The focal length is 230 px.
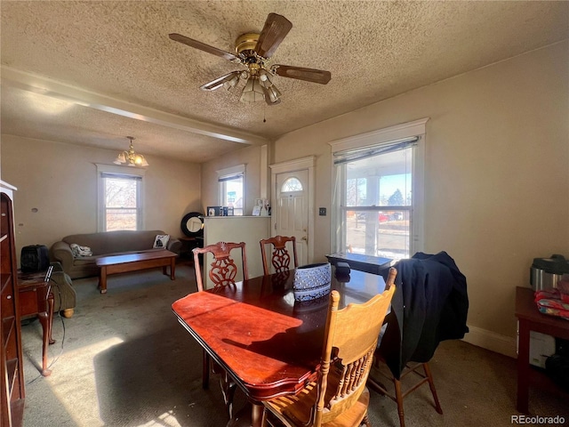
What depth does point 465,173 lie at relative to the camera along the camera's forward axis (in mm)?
2322

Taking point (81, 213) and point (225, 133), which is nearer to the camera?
point (225, 133)

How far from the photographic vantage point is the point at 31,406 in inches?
60.4

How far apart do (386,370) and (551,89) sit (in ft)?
8.87

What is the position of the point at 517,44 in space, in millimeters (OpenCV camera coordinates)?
(1936, -1405, 1909)

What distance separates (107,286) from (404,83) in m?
5.31

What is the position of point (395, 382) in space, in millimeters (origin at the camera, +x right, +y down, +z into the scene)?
(647, 984, 1345)

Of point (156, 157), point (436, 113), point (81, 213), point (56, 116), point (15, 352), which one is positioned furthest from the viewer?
point (156, 157)

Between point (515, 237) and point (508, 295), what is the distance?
0.54 metres

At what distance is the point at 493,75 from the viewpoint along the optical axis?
2.16 meters

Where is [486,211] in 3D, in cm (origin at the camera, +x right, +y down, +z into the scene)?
(194, -2, 221)

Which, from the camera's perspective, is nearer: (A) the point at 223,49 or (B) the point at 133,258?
(A) the point at 223,49

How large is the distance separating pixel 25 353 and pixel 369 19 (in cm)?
401

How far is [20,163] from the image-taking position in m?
4.32

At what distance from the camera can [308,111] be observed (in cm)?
328

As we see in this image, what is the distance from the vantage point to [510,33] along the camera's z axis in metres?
1.80

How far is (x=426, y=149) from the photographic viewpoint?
8.39 ft

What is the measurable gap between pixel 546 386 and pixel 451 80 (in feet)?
8.72

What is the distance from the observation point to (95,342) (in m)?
2.30

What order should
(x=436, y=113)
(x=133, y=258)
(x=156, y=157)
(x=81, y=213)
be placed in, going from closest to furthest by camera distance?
(x=436, y=113)
(x=133, y=258)
(x=81, y=213)
(x=156, y=157)

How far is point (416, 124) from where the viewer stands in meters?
2.60

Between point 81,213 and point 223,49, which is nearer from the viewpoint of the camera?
point 223,49

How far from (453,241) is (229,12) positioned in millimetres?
2840
